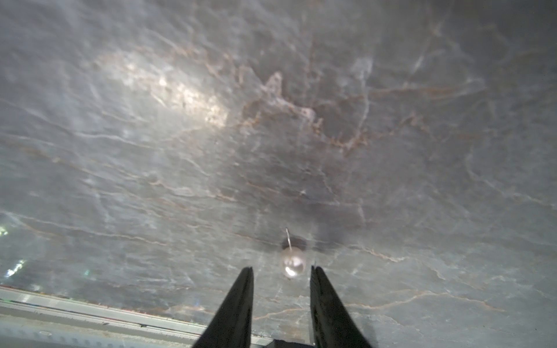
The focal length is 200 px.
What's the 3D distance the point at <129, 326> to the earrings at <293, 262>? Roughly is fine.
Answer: 200 mm
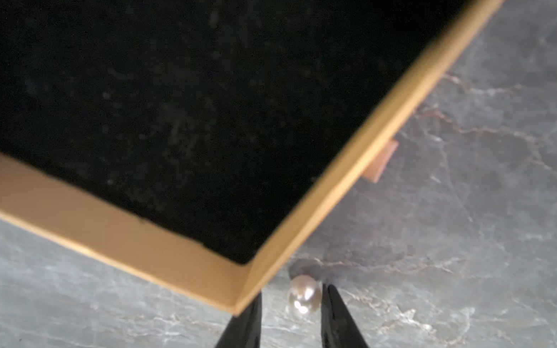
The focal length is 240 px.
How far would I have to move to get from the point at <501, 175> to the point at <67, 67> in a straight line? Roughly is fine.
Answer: 129 mm
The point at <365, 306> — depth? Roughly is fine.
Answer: 107 mm
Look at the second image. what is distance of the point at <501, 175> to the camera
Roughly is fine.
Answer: 73 mm
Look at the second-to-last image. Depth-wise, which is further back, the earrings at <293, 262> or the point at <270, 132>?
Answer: the earrings at <293, 262>
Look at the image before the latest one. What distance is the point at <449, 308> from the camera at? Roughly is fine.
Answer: 147 mm
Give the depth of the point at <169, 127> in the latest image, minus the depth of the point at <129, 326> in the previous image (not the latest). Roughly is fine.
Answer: -118 mm
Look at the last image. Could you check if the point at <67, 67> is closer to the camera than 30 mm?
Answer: no
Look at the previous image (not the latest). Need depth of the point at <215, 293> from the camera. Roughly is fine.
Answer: 136 mm
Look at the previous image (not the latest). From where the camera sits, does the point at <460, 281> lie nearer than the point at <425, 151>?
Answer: no
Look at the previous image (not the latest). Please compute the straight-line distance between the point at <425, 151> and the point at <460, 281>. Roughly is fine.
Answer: 110 mm
